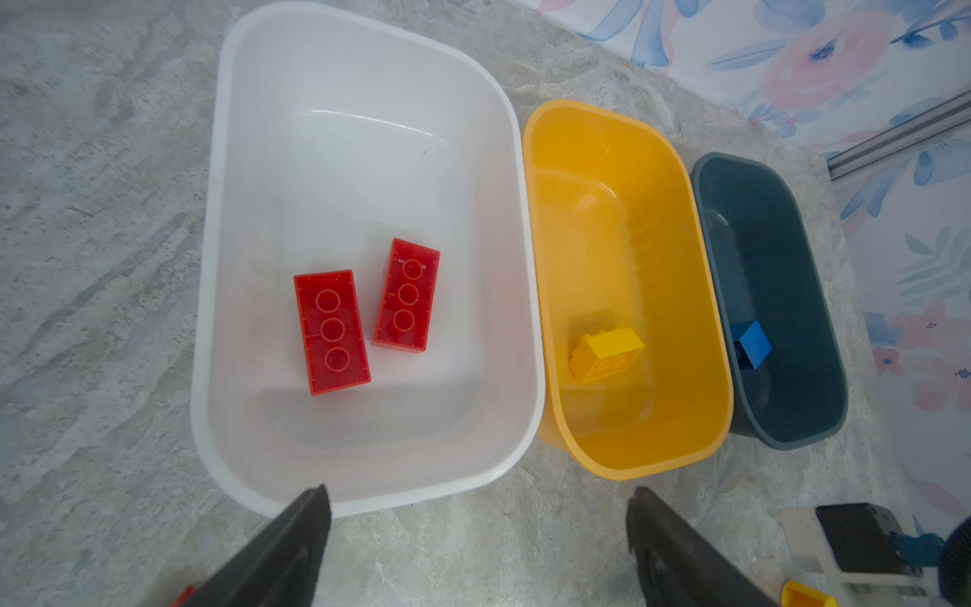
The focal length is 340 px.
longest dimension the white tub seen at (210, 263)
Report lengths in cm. 24.6 cm
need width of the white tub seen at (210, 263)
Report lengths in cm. 16.2 cm
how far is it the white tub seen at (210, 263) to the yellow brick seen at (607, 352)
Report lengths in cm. 24.0 cm
